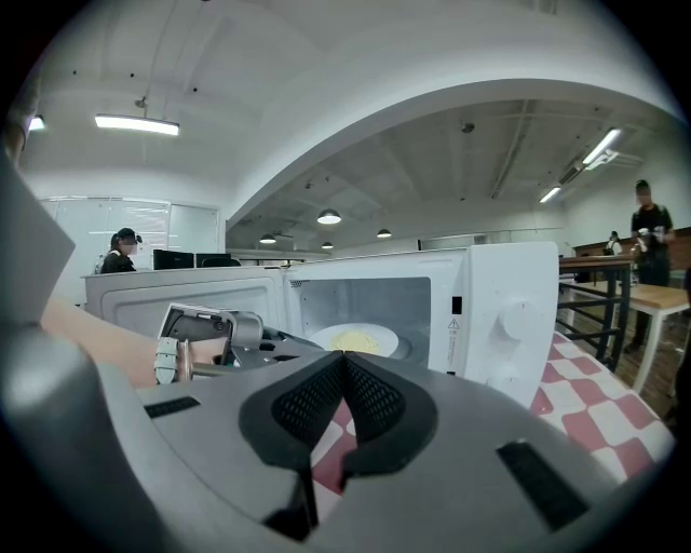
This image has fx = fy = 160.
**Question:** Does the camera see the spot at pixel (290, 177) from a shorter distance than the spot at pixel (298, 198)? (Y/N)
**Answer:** Y

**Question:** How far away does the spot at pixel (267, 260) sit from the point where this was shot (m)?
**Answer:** approximately 5.65m

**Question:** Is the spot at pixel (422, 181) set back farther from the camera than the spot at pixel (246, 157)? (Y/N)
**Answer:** Y

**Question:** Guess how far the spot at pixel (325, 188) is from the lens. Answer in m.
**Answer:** approximately 3.79m

